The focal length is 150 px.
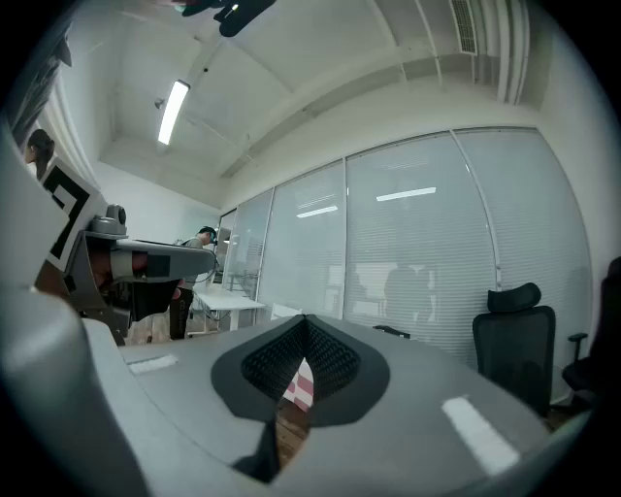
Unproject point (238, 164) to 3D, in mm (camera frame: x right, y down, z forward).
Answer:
(-1617, -1846, 2913)

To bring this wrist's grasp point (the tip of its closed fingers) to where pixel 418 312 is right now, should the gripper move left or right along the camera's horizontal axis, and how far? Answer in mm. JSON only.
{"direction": "right", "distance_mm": 724}

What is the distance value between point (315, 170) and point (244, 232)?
56.70 inches

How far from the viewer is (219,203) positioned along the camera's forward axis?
3138 mm

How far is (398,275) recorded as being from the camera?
91.7 cm

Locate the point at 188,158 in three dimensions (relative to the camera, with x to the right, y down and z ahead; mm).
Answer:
(-2671, -1926, 2427)

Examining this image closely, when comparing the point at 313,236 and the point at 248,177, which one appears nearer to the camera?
the point at 313,236

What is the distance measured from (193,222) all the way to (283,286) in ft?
8.70

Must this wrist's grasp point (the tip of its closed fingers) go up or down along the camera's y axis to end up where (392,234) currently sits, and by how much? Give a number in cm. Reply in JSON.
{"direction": "up", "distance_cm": 13.5}

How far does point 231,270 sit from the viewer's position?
221.6 cm

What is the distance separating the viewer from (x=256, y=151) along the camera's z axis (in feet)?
8.42

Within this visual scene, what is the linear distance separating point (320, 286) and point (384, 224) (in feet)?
2.40

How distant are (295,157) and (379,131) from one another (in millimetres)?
1151

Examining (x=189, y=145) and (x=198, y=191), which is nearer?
(x=189, y=145)

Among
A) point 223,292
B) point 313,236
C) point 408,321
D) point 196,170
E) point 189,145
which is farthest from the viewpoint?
point 196,170

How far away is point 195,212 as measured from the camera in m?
2.69

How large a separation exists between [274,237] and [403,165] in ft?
5.02

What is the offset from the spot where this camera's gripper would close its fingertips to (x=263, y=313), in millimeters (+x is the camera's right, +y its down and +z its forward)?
(-525, 733, 1473)

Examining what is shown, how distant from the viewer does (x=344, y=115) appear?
1536 millimetres

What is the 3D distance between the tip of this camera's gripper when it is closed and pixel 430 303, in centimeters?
106.9

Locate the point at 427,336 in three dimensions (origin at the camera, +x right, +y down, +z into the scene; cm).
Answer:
(76.4, 58.8, 70.7)

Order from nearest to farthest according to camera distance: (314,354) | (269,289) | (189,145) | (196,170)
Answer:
(314,354), (269,289), (189,145), (196,170)

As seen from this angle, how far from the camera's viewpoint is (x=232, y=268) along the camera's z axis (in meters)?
2.21

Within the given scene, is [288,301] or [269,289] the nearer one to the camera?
[288,301]

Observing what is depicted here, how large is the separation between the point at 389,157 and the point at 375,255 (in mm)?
898

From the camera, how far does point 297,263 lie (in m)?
1.45

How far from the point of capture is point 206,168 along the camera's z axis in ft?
9.32
